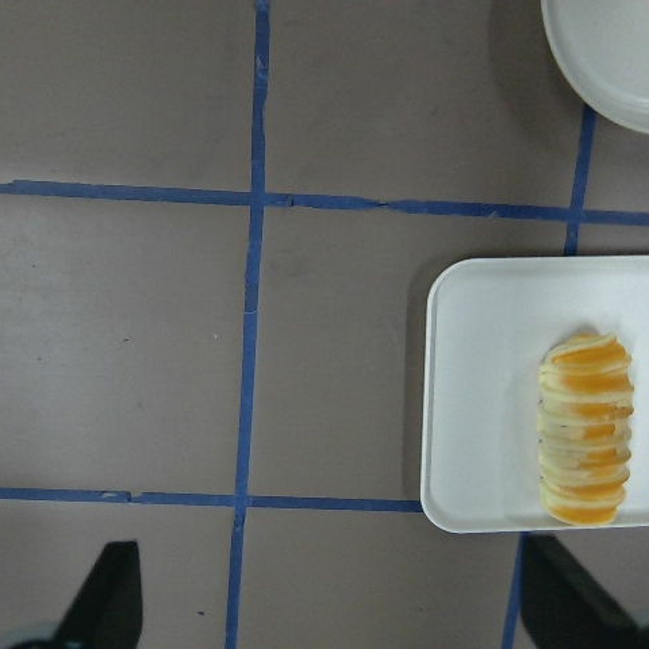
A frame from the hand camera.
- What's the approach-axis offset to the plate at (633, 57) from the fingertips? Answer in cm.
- ~30.7 cm
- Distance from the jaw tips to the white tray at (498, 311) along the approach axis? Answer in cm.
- ~32.6 cm
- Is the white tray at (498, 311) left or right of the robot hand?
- Right
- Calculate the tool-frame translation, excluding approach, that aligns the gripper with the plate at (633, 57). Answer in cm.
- 23.6 cm right, then 21.4 cm up
